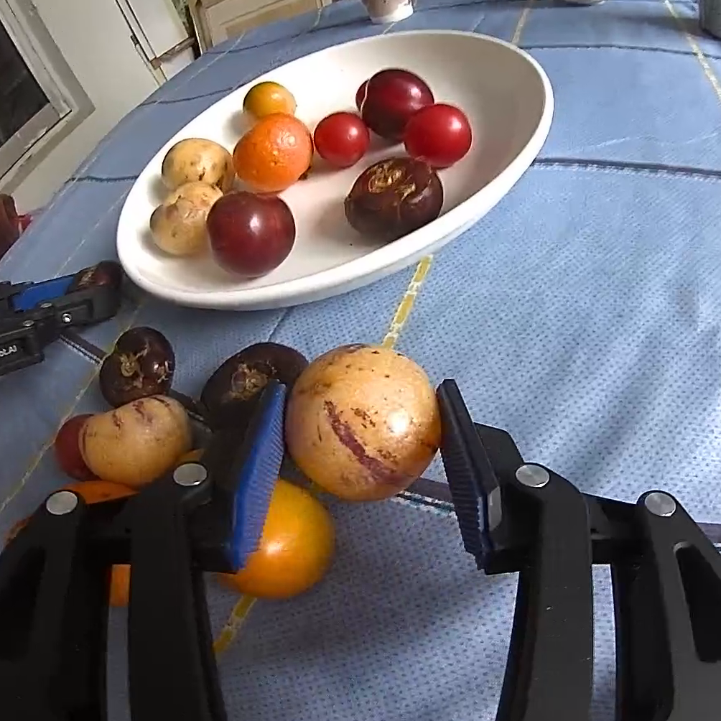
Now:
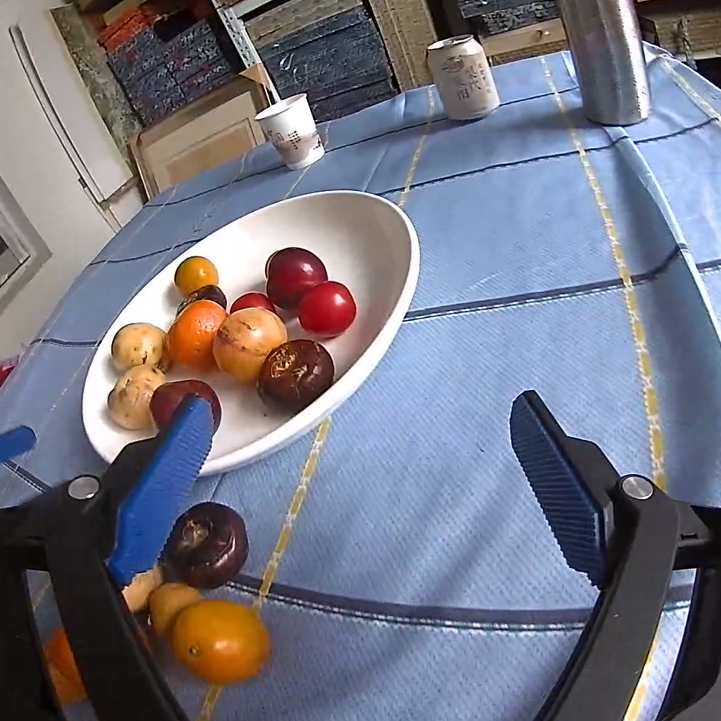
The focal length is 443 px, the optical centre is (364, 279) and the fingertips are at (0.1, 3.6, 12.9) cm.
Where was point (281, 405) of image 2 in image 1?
[374, 228]
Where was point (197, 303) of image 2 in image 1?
[280, 115]
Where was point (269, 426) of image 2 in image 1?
[354, 253]
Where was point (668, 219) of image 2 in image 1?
out of view
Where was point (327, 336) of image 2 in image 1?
[436, 164]
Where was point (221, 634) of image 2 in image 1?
[276, 535]
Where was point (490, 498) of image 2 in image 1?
[631, 373]
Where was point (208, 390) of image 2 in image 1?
[281, 204]
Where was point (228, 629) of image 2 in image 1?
[285, 528]
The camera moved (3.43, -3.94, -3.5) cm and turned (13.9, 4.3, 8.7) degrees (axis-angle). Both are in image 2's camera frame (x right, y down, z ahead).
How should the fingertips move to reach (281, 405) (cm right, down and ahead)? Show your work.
Same point in image 1: (374, 228)
Lens distortion: too large to triangulate
Estimated depth: about 21.3 cm
Right of the camera: about -4.2 cm
Down from the camera: about 6.3 cm
From the fingertips = (right, down, depth) - fingertips = (-4.2, 6.3, 21.3) - (0.1, 3.6, 12.9) = (-4.3, 2.7, 8.4) cm
Between the fingers? no
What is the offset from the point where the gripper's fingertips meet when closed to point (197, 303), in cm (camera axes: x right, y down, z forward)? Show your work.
Same point in image 1: (280, 115)
Lens distortion: too large to triangulate
Estimated depth: about 27.1 cm
Right of the camera: about -10.7 cm
Down from the camera: about 1.5 cm
From the fingertips = (right, down, depth) - fingertips = (-10.7, 1.5, 27.1) - (0.1, 3.6, 12.9) = (-10.8, -2.1, 14.2) cm
Between the fingers? no
